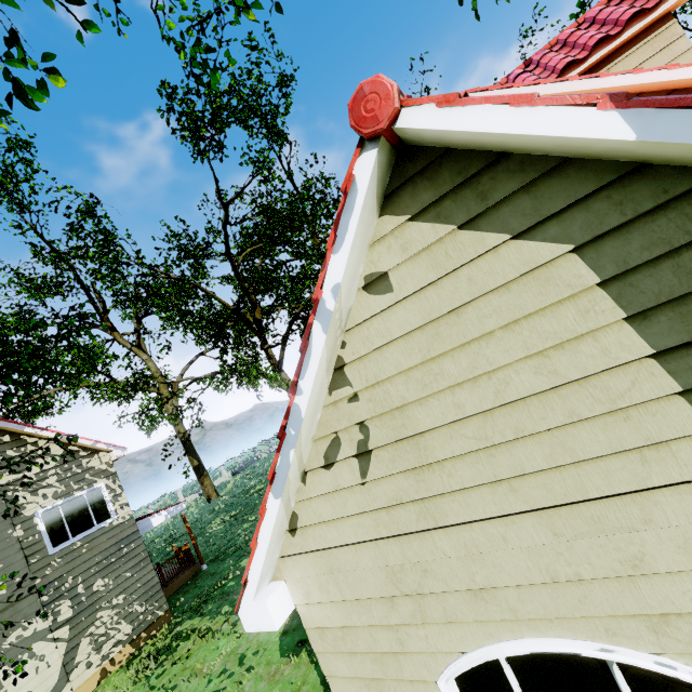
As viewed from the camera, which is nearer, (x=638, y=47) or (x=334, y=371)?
(x=334, y=371)

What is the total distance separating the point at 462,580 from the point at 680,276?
254cm

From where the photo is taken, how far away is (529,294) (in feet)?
7.43

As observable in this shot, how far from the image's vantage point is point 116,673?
10.6m

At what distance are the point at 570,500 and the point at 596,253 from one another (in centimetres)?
160

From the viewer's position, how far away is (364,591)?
125 inches

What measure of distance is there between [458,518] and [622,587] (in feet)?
3.38

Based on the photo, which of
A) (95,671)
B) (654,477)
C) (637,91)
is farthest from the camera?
(95,671)

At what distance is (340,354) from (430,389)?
2.70ft

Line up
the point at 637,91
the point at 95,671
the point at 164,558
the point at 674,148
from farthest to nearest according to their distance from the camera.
the point at 164,558
the point at 95,671
the point at 637,91
the point at 674,148

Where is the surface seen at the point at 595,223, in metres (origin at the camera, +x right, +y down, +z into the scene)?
(1.48, -0.73, 2.05)

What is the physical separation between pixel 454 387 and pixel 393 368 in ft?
1.62

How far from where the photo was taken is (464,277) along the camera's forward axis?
2.44 m

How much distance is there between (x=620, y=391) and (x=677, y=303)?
58cm

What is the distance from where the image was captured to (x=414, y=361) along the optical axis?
268 cm

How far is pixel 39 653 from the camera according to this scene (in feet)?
31.9

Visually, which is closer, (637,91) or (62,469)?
(637,91)

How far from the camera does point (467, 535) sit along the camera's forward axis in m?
2.67

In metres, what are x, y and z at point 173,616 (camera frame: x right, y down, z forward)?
(-6.27, 9.85, 12.59)

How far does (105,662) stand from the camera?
10.7 m

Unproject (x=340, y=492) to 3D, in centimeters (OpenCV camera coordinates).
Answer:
(-5, 135, 320)

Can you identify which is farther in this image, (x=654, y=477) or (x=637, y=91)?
(x=637, y=91)

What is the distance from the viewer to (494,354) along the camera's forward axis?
7.90ft
